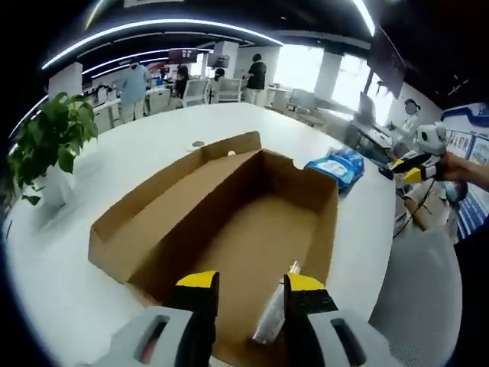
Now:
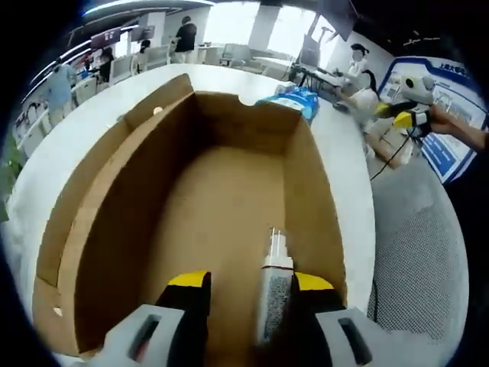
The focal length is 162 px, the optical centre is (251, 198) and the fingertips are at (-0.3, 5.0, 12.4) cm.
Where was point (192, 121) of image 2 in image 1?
[257, 171]
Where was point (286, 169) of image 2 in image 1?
[317, 223]
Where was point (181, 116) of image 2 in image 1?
[250, 166]
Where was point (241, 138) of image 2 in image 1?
[289, 192]
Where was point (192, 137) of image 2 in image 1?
[254, 182]
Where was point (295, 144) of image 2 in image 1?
[326, 206]
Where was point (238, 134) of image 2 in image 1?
[288, 189]
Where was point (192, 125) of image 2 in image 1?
[256, 174]
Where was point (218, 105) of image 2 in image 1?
[277, 164]
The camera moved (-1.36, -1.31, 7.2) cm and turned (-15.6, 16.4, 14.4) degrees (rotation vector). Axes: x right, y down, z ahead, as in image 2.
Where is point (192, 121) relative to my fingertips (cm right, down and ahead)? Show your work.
In image 1: (257, 171)
Lens distortion: too large to triangulate
Estimated depth ~ 19.4 cm
Right of the camera ~ -8.1 cm
Down from the camera ~ -10.6 cm
Offset = (right, down, depth) - fingertips = (-8.1, -10.6, 19.4) - (-0.3, 5.0, 12.4) = (-7.8, -15.6, 7.0) cm
If I closed now, would that point be between the fingertips? no
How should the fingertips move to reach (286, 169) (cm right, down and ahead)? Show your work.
In image 1: (317, 223)
Lens distortion: too large to triangulate
Estimated depth ~ 22.2 cm
Right of the camera ~ 4.9 cm
Down from the camera ~ -4.2 cm
Offset = (right, down, depth) - fingertips = (4.9, -4.2, 22.2) - (-0.3, 5.0, 12.4) = (5.2, -9.2, 9.8) cm
If I closed now, would that point be between the fingertips? no
